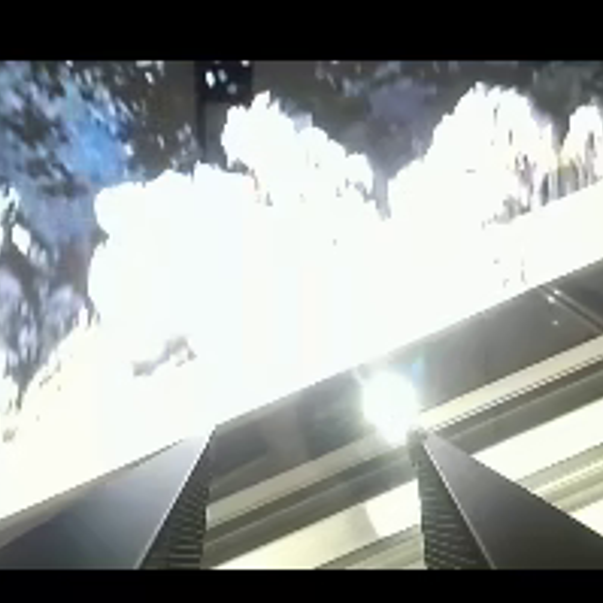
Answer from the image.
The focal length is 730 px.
Find the distance between point (95, 404) and the camera. I need it in inches. Number only.
Answer:
13.1
If I drew a straight line from point (222, 265) to point (131, 268), how long would it be (inches)? Number only.
Answer:
1.5
Length of the straight line joining point (95, 404) and point (53, 437) (inches)? Number only.
Answer:
1.0
Say how much deeper point (395, 474) sits than point (437, 116). I need it in inches. Number only.
Answer:
2.0
What is the distance between the camera and point (222, 265) (inches)? Number only.
Answer:
12.5
how far away is point (319, 346) from the camera in this shot
I need it in inches. Number only.
Answer:
13.1
